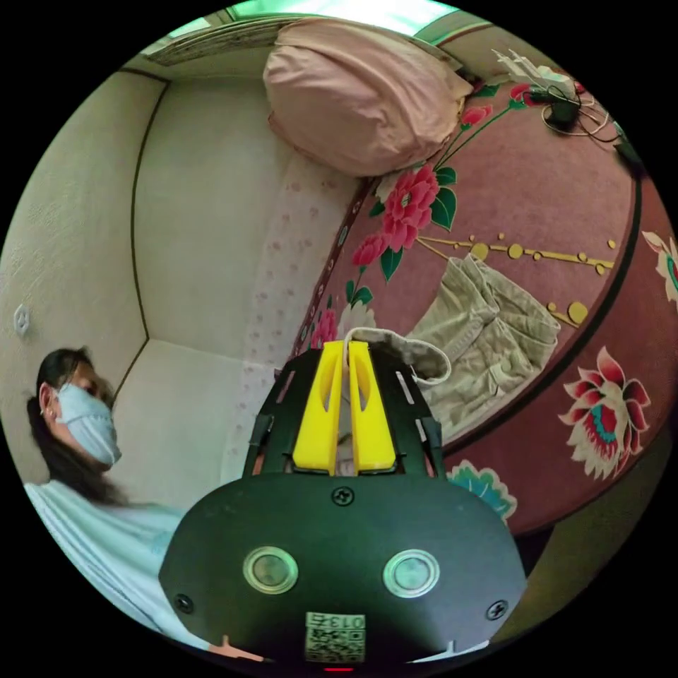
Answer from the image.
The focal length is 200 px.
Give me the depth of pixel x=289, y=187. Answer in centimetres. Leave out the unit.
129.5
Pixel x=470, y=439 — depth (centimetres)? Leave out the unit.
31.5
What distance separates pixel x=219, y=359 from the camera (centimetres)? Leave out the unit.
234.2
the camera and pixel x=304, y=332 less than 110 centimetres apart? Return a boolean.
false
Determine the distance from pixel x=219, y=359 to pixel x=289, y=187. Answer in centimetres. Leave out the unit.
215.7
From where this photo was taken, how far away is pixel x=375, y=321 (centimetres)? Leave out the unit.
76.9
